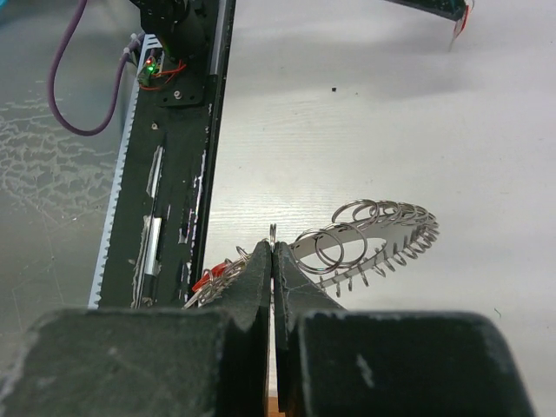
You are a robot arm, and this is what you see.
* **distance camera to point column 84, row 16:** 559 mm
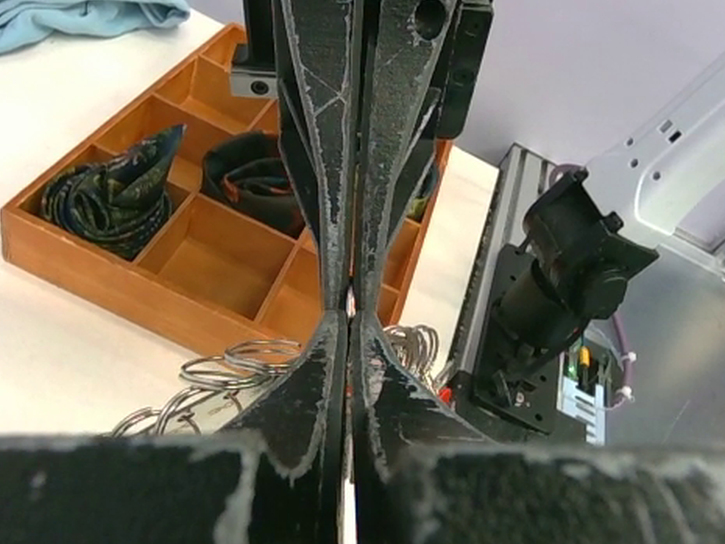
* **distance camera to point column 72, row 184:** 384 mm
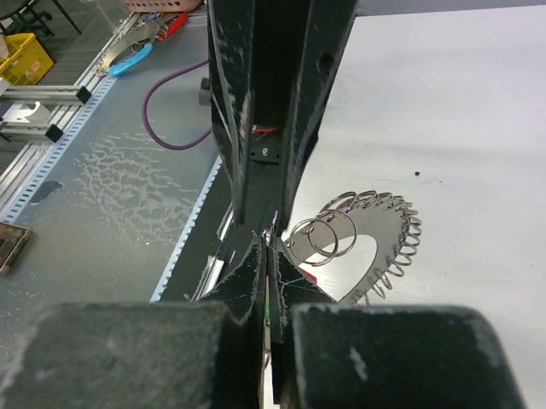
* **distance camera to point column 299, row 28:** 154 mm
